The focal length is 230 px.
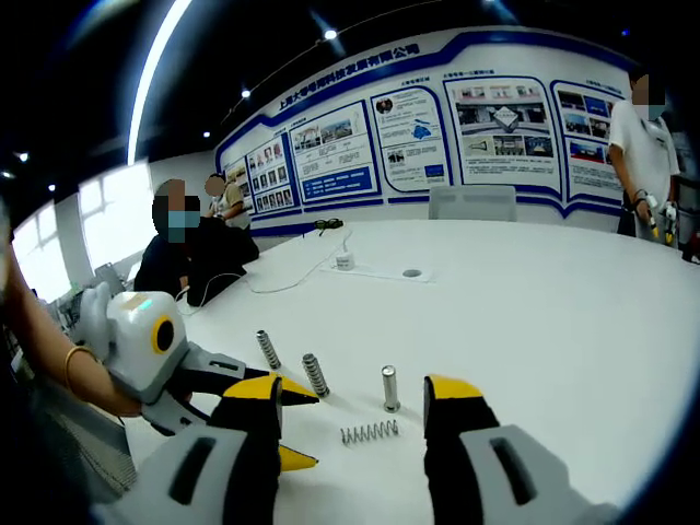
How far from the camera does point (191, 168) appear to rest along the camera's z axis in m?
3.487

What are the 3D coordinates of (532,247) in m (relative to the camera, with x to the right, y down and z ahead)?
(0.505, -0.064, 0.508)

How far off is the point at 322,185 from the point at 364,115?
40.30 inches

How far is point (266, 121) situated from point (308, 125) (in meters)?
0.920

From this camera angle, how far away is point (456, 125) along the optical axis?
5.213ft

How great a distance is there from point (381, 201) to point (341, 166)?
0.622m

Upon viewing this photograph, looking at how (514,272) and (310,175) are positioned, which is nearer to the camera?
(514,272)

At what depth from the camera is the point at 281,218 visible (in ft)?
10.985

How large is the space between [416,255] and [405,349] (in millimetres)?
359

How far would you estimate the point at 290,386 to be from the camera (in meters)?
0.178

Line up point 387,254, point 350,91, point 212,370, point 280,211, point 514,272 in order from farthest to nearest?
1. point 280,211
2. point 350,91
3. point 387,254
4. point 514,272
5. point 212,370

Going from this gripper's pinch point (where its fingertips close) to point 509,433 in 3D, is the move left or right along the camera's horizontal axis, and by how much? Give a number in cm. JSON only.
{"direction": "right", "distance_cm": 4.7}

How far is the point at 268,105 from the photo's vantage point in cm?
258.1

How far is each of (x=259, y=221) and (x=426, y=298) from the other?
386.4 centimetres

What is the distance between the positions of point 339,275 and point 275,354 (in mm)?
305

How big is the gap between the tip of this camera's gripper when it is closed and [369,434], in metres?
0.102

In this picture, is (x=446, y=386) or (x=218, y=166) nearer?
(x=446, y=386)

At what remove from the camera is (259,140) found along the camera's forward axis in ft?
9.659

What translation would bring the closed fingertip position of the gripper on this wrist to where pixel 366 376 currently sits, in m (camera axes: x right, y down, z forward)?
(0.011, 0.062, 0.121)

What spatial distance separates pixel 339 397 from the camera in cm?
22.2

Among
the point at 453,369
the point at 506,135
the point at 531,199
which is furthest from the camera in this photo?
the point at 531,199

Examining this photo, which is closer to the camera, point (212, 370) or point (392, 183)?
point (212, 370)

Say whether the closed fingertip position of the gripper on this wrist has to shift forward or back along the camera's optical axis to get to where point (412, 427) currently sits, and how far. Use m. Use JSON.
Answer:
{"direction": "forward", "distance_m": 0.047}

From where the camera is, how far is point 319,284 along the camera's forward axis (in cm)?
51.7

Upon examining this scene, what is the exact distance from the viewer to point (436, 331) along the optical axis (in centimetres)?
29.8

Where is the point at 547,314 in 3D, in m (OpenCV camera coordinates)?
(0.300, 0.069, 0.259)

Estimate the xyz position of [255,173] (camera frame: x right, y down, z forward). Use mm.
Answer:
(-1610, -1581, 3275)
